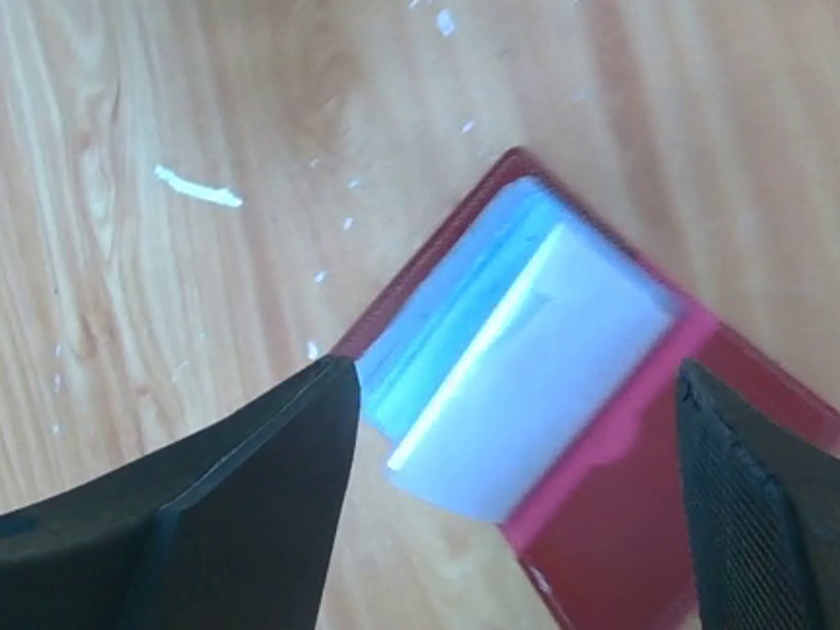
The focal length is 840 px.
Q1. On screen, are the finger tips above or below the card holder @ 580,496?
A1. above

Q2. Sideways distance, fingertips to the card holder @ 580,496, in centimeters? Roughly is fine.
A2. 2 cm to the right

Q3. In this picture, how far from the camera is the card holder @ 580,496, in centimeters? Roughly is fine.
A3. 27 cm

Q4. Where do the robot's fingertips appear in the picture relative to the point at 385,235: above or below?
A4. below

